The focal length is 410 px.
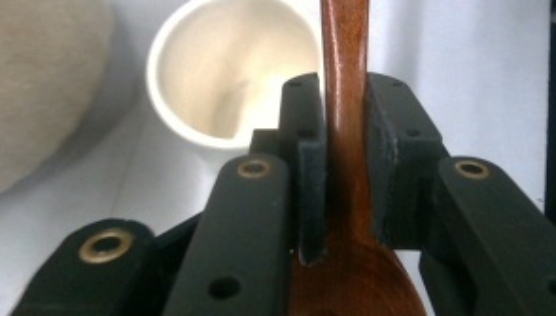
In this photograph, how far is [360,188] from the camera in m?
0.099

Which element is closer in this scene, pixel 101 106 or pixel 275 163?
pixel 275 163

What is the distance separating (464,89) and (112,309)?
198 millimetres

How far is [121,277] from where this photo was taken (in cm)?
5.9

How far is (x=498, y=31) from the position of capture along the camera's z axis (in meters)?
0.213

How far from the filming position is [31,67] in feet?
0.517

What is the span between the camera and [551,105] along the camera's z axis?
0.291m

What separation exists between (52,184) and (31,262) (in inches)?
1.47

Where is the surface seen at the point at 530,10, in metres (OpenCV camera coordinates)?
(0.141, -0.082, 0.215)

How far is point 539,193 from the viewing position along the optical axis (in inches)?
7.32

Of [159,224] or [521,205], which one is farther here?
[159,224]

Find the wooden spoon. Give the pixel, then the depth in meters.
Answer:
(347, 63), 0.103 meters

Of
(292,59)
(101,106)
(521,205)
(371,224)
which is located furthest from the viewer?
(101,106)

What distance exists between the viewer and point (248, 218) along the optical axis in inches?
2.69

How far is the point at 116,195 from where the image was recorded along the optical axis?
0.207 m

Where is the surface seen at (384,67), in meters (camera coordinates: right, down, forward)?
(0.057, -0.048, 0.212)

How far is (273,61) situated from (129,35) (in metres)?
0.094

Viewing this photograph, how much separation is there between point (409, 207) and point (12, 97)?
14.6cm
